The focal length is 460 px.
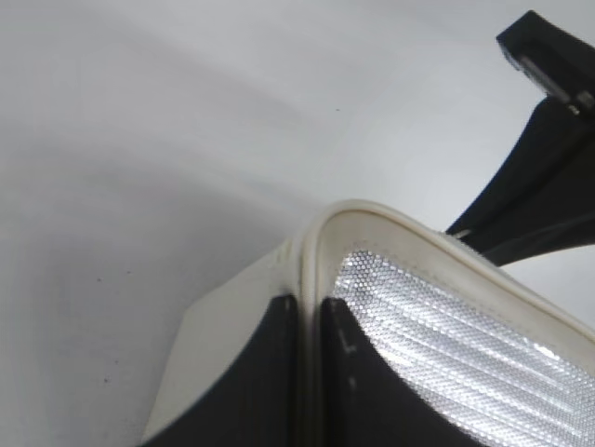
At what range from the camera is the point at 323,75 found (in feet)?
1.132

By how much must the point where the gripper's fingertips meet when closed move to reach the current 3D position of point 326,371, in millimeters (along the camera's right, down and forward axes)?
(3, -2, -24)

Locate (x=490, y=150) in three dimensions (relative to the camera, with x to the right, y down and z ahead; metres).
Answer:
(0.155, -0.046, 0.369)

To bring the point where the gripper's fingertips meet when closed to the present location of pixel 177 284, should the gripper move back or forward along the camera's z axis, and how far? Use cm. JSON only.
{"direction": "forward", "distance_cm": 15.5}

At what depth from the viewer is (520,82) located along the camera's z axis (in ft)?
1.303

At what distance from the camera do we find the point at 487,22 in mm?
405

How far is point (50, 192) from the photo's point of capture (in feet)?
0.876

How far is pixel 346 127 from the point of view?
339mm

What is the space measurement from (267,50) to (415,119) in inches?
4.91

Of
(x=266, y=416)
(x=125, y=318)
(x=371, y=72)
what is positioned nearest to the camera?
(x=266, y=416)

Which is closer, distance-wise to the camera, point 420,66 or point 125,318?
point 125,318

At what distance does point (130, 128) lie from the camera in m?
0.291

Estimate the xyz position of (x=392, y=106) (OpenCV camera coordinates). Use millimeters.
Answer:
(74, -79, 355)

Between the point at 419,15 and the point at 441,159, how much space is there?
128mm

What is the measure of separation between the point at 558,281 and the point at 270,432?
352mm

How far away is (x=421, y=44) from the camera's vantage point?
377 millimetres

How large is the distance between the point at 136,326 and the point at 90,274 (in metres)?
0.039

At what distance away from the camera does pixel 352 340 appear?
0.094 meters

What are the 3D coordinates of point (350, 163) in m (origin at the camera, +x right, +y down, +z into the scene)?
(0.039, -0.033, 0.332)

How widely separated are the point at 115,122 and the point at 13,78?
0.206 feet

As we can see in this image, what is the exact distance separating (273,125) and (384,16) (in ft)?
0.466

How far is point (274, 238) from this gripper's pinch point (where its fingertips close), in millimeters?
182

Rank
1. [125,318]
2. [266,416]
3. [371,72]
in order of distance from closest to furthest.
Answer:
[266,416] → [125,318] → [371,72]

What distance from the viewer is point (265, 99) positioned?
0.325m

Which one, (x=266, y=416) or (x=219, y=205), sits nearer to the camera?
(x=266, y=416)

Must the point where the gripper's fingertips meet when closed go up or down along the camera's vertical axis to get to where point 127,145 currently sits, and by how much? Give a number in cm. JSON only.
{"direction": "up", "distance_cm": 7.4}

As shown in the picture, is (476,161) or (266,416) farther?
(476,161)
